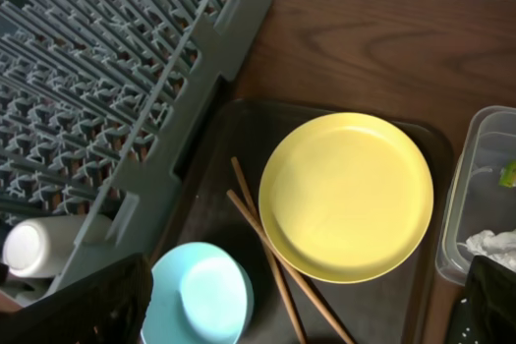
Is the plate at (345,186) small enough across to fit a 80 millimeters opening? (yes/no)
No.
